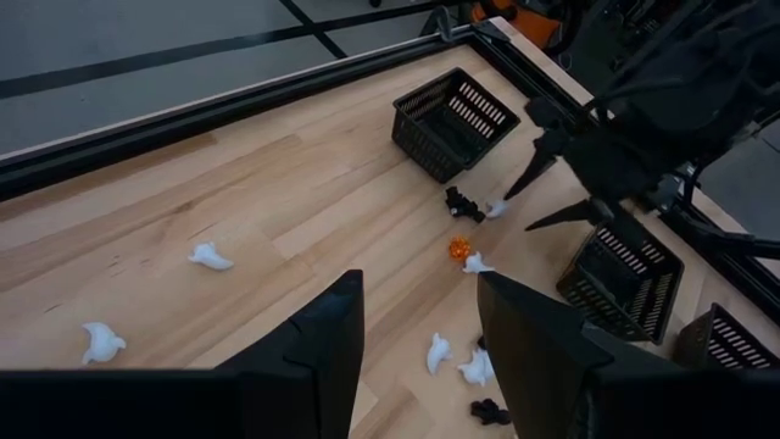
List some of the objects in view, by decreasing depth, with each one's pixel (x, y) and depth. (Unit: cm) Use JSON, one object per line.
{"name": "black plastic basket", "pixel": [451, 122], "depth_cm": 54.3}
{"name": "black plastic basket", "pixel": [628, 292], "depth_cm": 49.9}
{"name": "black plastic basket", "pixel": [714, 339], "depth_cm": 48.1}
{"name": "orange pumpkin figurine", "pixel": [460, 249], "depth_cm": 42.4}
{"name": "white ghost figurine", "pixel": [480, 370], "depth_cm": 35.8}
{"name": "white ghost figurine", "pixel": [439, 350], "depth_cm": 35.1}
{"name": "white ghost figurine", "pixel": [206, 254], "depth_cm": 31.4}
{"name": "white ghost figurine", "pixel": [105, 344], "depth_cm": 25.8}

